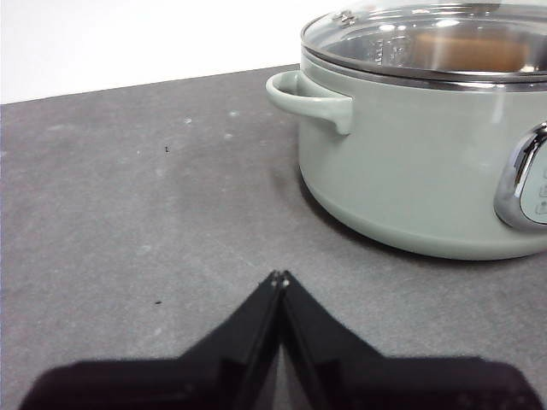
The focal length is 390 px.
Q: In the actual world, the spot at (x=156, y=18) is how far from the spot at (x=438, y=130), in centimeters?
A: 58.6
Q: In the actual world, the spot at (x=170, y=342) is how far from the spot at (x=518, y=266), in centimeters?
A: 24.4
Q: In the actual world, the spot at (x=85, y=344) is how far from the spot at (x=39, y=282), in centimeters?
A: 8.2
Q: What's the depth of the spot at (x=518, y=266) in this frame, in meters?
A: 0.277
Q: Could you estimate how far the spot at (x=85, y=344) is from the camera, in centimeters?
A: 24.7
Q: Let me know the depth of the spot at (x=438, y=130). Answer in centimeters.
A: 21.4
